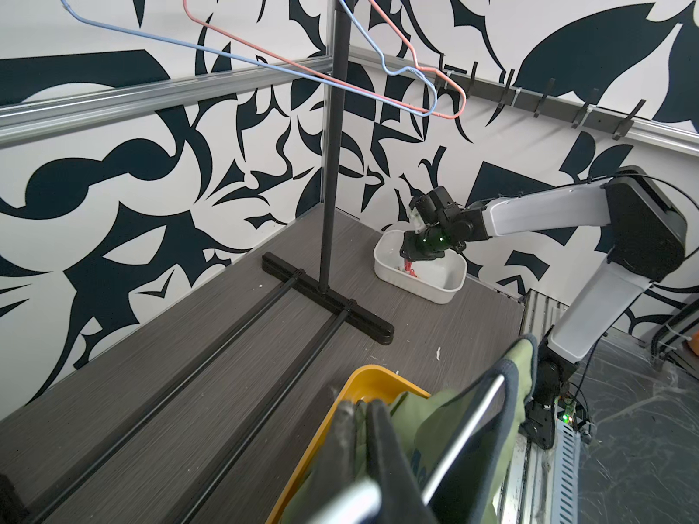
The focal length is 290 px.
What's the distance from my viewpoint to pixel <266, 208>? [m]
Its depth is about 0.851 m.
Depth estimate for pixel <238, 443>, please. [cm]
48.1 cm or so.
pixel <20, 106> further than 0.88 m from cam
no
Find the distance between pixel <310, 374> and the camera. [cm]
Maybe 60.6 cm.
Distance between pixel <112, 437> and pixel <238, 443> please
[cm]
Approximately 21.1 cm.
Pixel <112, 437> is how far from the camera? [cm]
Estimated at 49.7 cm.
